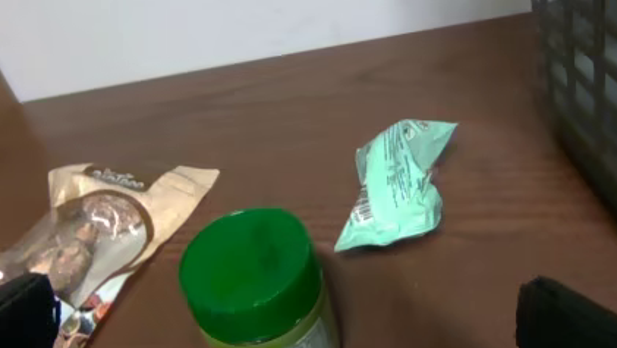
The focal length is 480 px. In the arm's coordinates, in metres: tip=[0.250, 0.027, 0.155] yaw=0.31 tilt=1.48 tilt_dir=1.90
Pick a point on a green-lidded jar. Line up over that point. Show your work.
Green-lidded jar: pixel (254, 287)
Going straight down, the gripper lands: below the picture
Error right in the picture ≈ -0.034 m
Error up in the picture ≈ 0.081 m
Picture right, in the arm's axes = (cos(yaw), sin(yaw)) = (cos(0.31), sin(0.31)) = (0.952, 0.305)
Picture up, in the arm's axes = (-sin(yaw), cos(yaw)) = (-0.305, 0.952)
Move = error right · picture right + error up · picture up = -0.034 · (0.952, 0.305) + 0.081 · (-0.305, 0.952) = (-0.057, 0.067) m
Target = tip + move = (0.250, 0.027) + (-0.057, 0.067) = (0.193, 0.094) m
Length of the move = √((-0.057)² + 0.067²) = 0.088 m
Lined up before the move (within 0.02 m)? 0.088 ≥ 0.02, so no
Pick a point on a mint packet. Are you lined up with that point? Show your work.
Mint packet: pixel (396, 210)
Going straight down, the gripper lands: below the picture
Error right in the picture ≈ 0.041 m
Error up in the picture ≈ 0.161 m
Picture right, in the arm's axes = (cos(yaw), sin(yaw)) = (cos(0.31), sin(0.31)) = (0.952, 0.305)
Picture up, in the arm's axes = (-sin(yaw), cos(yaw)) = (-0.305, 0.952)
Move = error right · picture right + error up · picture up = 0.041 · (0.952, 0.305) + 0.161 · (-0.305, 0.952) = (-0.010, 0.166) m
Target = tip + move = (0.250, 0.027) + (-0.010, 0.166) = (0.240, 0.193) m
Length of the move = √((-0.010)² + 0.166²) = 0.166 m
Lined up (within 0.02 m)? 0.166 ≥ 0.02, so no
